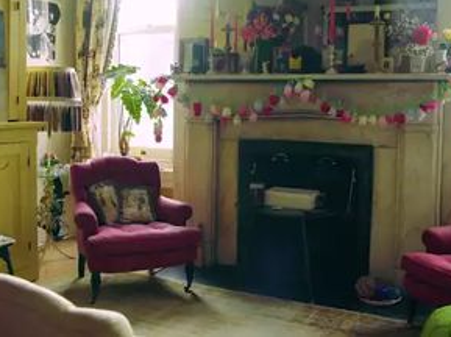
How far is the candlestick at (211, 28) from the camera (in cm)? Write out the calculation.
Endpoints: (213, 3), (211, 48)
True size ≈ 34.6 cm
Apparent size = sqrt((213 - 211)^2 + (48 - 3)^2) = 45 px
Focal length ≈ 620 px
Distance = focal length * true size / apparent size = 620 * 34.6 / 45 = 476.7 cm
